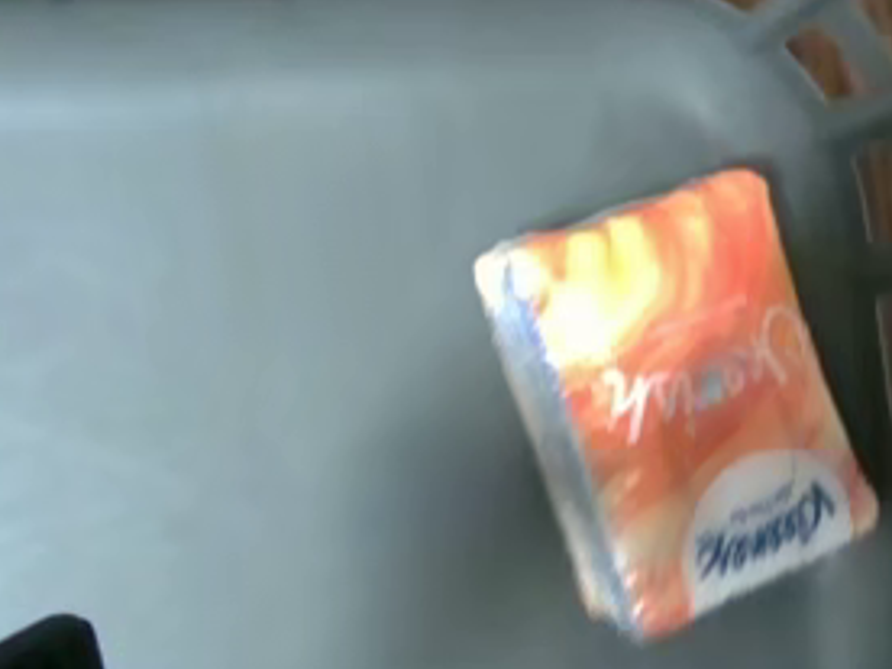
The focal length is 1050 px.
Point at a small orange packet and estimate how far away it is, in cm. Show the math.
Position in the image: (709, 489)
Edges: (614, 212), (743, 591)
Size in the image = sqrt((743 - 614)^2 + (591 - 212)^2) = 400 px
Actual size ≈ 7.3 cm
Distance from the camera = focal length * actual size / size in the image = 1050 * 7.3 / 400 = 19.2 cm
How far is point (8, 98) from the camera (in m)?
0.179
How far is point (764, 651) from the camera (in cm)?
21.3
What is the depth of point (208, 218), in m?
0.189
